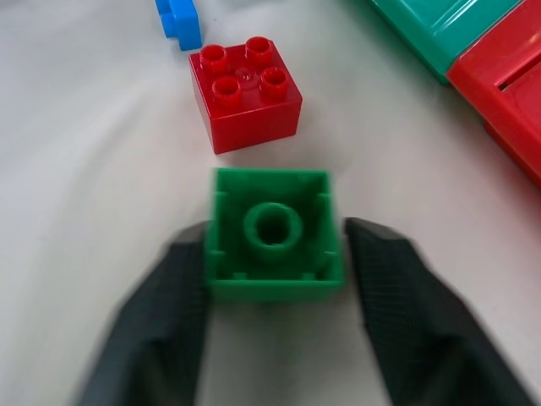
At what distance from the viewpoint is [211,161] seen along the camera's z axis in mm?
118

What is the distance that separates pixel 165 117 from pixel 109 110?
22 millimetres

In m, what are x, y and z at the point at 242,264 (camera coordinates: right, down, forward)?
(-0.007, 0.018, 0.098)

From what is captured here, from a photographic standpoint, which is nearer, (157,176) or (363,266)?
(363,266)

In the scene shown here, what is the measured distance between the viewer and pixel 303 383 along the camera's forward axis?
0.087 meters

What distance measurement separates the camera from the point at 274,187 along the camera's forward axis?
0.102m

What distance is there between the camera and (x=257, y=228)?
9.9 cm

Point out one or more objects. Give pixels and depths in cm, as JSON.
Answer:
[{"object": "green block", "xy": [273, 235], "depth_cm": 10.5}]

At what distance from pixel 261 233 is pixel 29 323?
0.070 metres

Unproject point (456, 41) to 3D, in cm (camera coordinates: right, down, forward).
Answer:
(6.2, -5.2, 10.6)

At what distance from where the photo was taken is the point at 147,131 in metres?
0.123

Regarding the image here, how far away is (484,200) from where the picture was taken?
11.6 centimetres

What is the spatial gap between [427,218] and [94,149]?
0.118 meters

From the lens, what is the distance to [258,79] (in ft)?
0.366

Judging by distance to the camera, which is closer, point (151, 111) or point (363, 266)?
point (363, 266)

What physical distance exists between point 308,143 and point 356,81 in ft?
0.129

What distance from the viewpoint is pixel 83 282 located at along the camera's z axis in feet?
0.319
